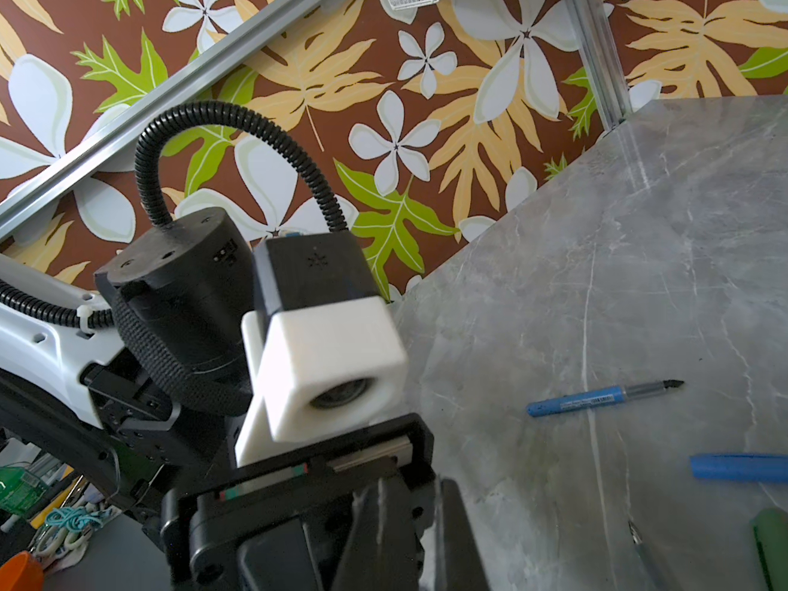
1. Considering only horizontal position, should the blue cap at pixel [717, 466] be moved right or left to be centred in the frame?
Left.
2. Does the blue pen at pixel [617, 393] fall outside a 40 cm radius around the gripper's fingertips? (yes/no)
No.
